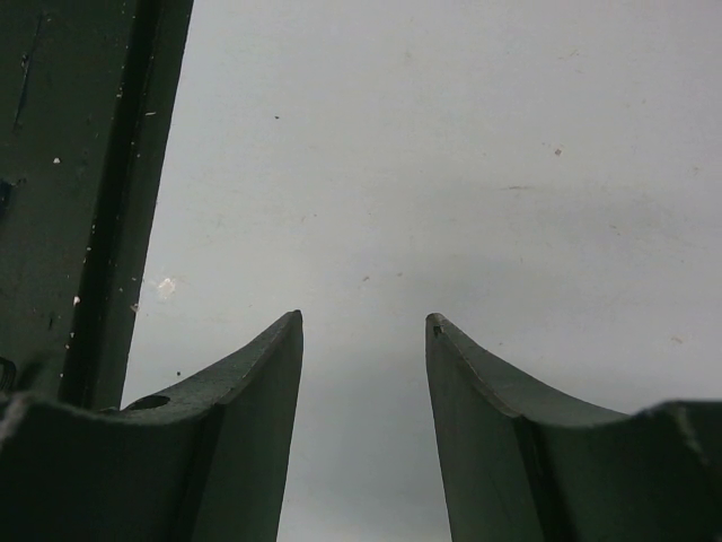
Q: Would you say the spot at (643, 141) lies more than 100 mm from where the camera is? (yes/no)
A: yes
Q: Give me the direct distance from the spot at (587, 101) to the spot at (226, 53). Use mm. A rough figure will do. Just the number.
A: 238
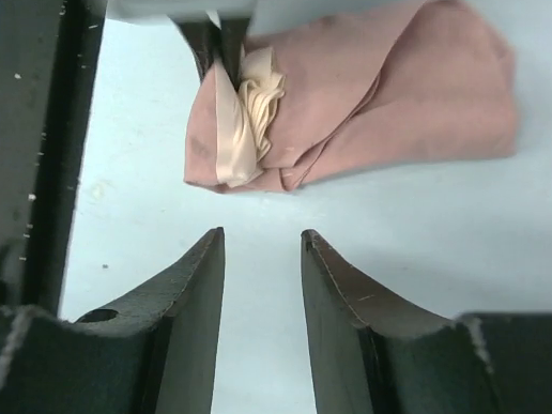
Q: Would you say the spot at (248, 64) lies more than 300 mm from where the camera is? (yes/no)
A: no
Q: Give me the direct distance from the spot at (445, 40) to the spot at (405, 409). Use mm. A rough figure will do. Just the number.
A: 209
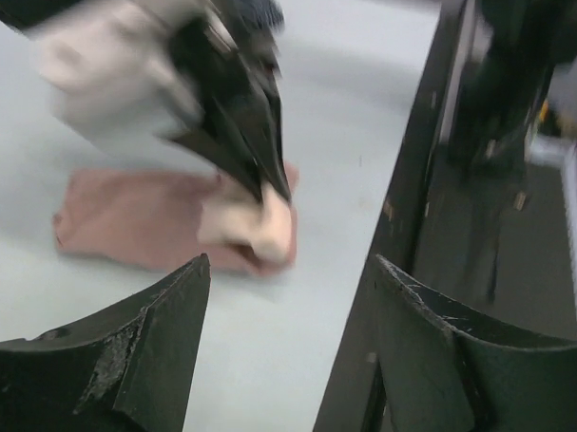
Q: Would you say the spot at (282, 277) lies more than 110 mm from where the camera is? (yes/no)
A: yes
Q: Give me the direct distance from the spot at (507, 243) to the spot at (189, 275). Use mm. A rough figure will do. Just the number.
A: 268
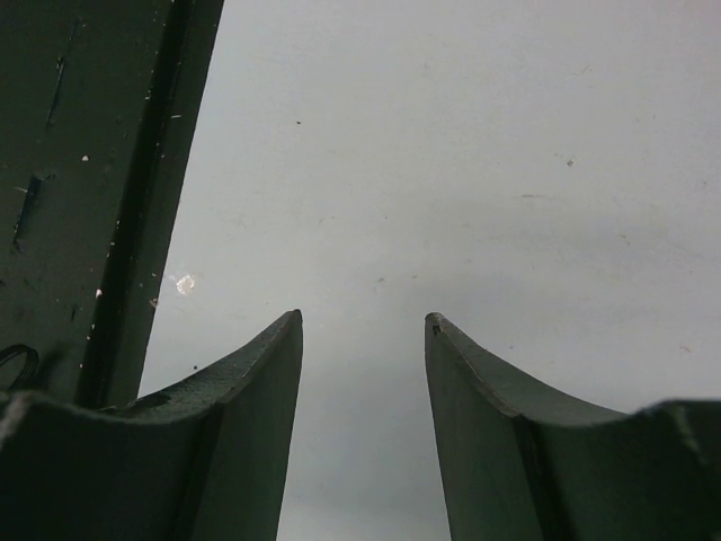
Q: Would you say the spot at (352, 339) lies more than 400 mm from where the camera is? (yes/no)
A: no
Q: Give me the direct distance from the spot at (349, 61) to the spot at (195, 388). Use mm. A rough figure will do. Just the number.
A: 274
